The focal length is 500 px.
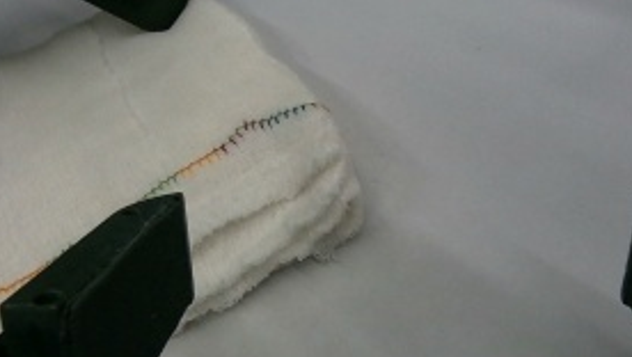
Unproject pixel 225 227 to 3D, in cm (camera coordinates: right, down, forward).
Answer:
(-2.5, 1.4, 14.5)

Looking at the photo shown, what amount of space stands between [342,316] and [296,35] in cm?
11.2

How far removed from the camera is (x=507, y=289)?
12.1 cm

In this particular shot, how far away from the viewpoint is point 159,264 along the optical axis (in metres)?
0.08

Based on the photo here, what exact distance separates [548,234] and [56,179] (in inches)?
6.25

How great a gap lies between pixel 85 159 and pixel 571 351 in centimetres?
16.1

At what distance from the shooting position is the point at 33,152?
0.620 ft

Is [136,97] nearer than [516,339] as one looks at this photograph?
No

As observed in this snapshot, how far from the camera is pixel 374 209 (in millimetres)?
143

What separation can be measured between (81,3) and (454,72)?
0.603 ft

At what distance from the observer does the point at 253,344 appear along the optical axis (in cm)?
13.2

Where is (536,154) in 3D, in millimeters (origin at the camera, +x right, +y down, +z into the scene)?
(64, -7, 138)

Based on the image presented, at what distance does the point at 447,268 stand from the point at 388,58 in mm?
81

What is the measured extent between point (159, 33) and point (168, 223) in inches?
5.29

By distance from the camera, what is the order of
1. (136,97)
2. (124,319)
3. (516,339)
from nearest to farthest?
1. (124,319)
2. (516,339)
3. (136,97)

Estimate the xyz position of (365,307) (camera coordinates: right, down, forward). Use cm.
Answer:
(1.3, 3.4, 12.9)

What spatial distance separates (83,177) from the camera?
175 millimetres

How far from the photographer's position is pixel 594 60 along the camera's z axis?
0.15 metres

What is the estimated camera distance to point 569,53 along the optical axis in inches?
6.03

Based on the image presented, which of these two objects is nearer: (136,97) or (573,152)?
(573,152)

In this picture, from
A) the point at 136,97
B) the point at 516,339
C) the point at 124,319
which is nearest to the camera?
the point at 124,319

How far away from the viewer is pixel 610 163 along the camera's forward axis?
5.12 inches

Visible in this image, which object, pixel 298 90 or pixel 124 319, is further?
pixel 298 90
